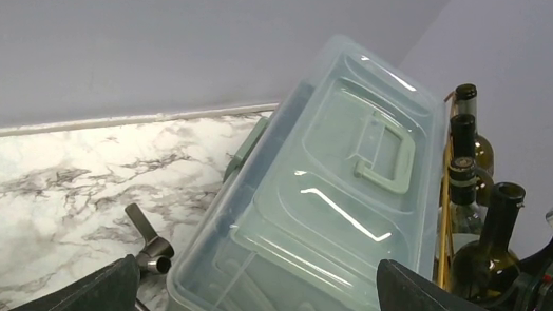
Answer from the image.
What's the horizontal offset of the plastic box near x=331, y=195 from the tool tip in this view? Approximately 56 millimetres to the right.
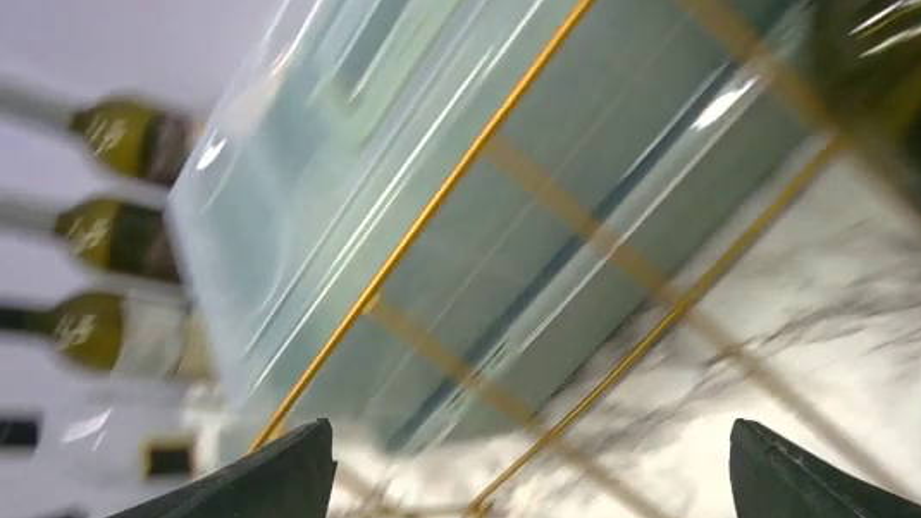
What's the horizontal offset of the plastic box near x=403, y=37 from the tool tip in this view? Approximately 57 millimetres to the left.
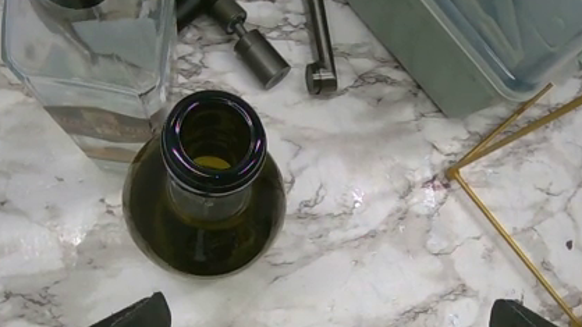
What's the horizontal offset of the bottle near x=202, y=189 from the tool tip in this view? Approximately 35 millimetres to the left.
